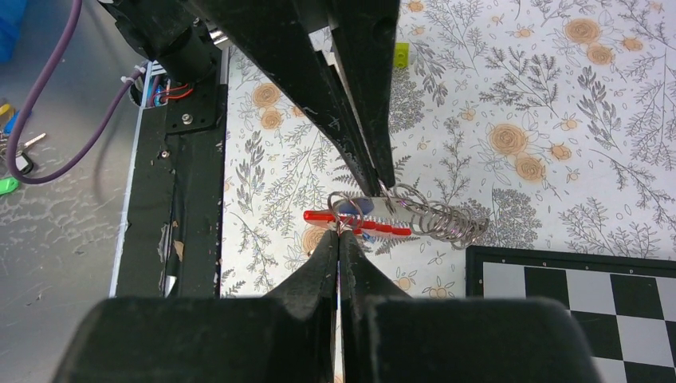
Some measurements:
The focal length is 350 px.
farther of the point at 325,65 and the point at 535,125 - the point at 535,125
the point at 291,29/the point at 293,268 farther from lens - the point at 293,268
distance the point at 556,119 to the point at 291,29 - 39.1 cm
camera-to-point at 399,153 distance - 39.6 cm
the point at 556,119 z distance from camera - 38.3 cm
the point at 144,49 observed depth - 39.0 cm
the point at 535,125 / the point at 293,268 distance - 31.1 cm
